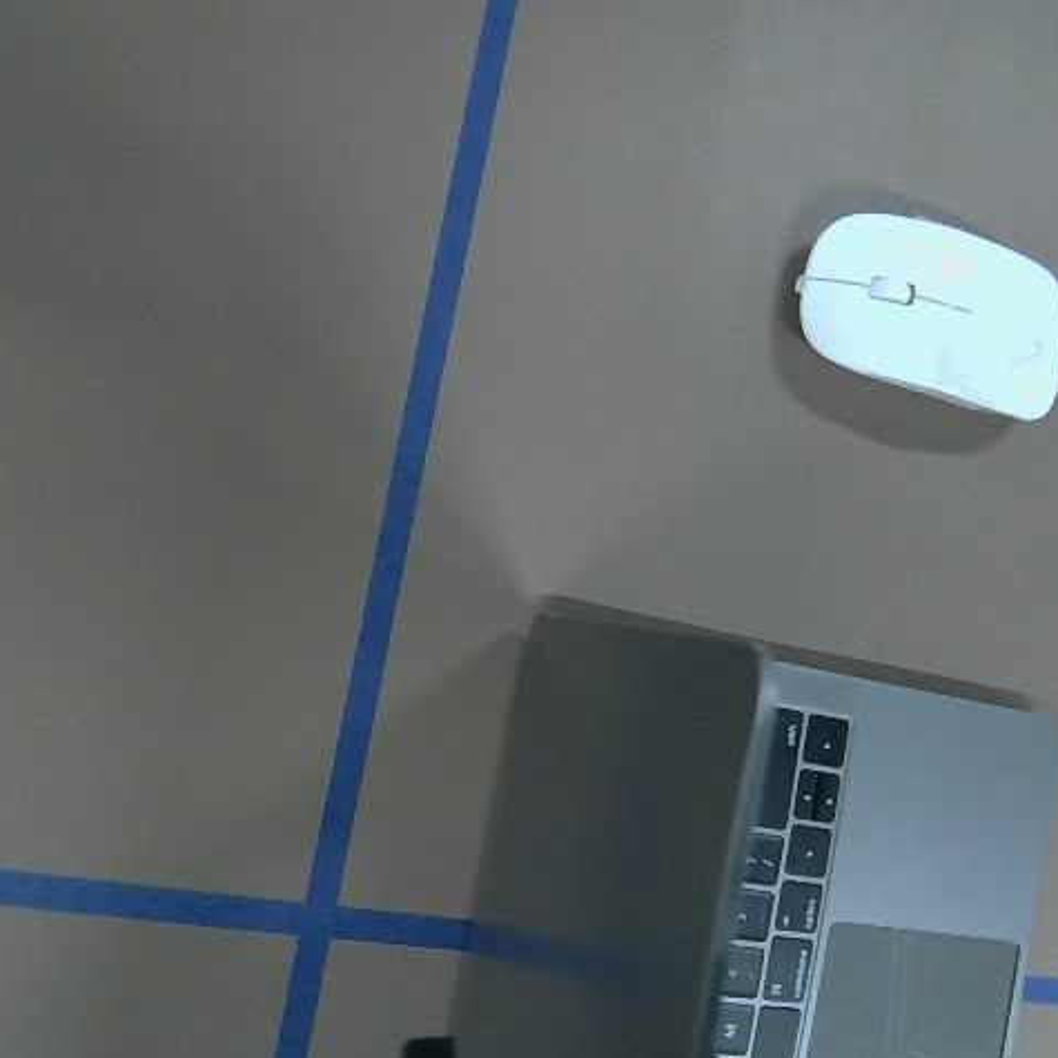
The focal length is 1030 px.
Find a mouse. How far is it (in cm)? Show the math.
Pixel: (916, 301)
Endpoints: (910, 389), (961, 230)
Apparent size = √((961 − 910)² + (389 − 230)²) = 167 px
Physical size ≈ 6.1 cm
Depth = focal length × physical size / apparent size = 1030 × 6.1 / 167 = 37.6 cm
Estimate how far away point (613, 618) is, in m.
0.347
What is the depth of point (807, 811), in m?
0.346
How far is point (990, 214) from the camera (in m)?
0.394
